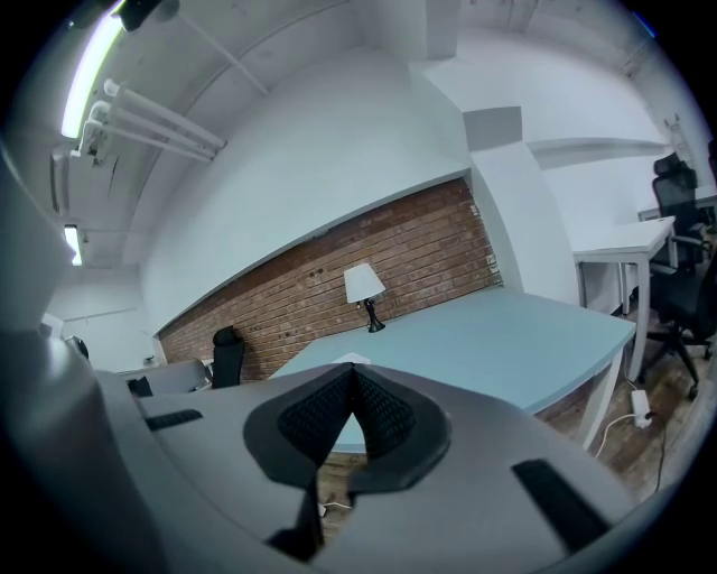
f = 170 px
**Question:** Check whether the distance from the camera to the spot at (x=231, y=314) exceeds 80 inches. (yes/no)
**Answer:** no

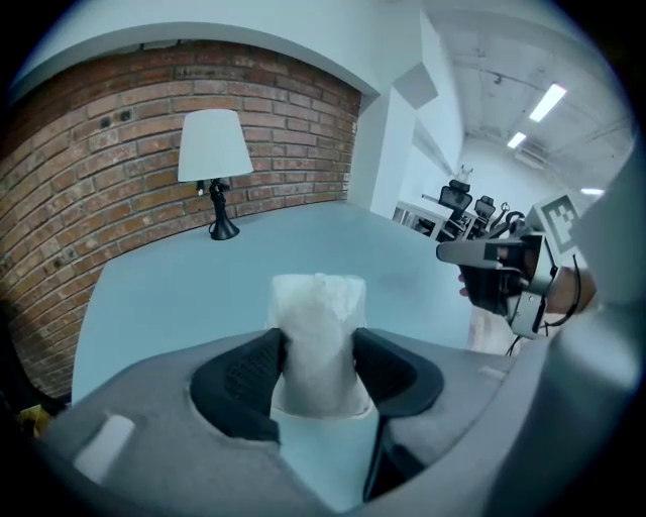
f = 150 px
**Question:** Check whether the distance from the camera to the white tissues @ (x=317, y=309) exceeds 7 inches. (yes/no)
**Answer:** no

